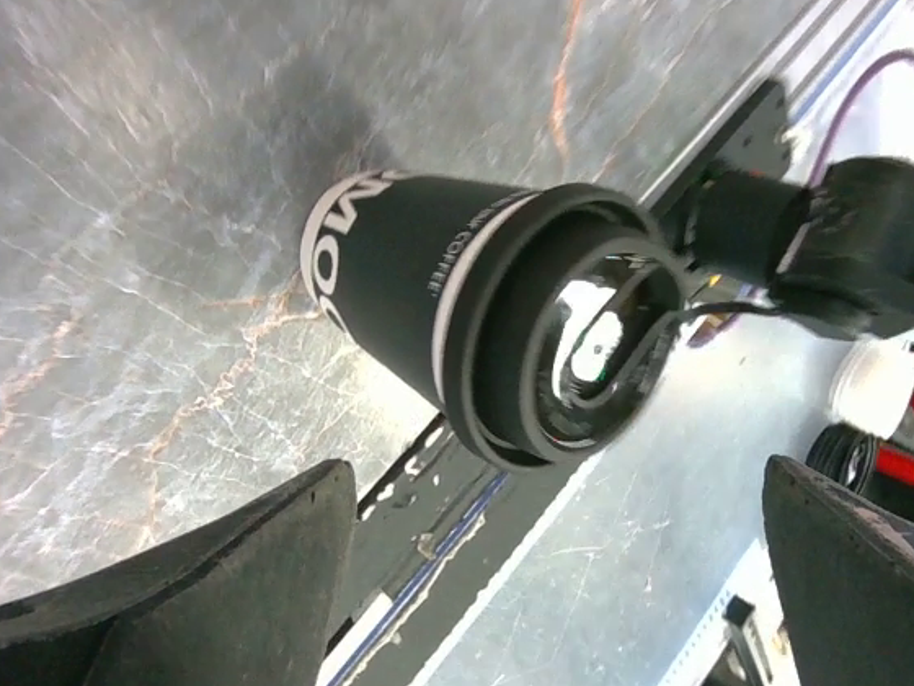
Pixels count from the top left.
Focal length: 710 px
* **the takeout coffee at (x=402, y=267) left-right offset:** Left by 4cm.
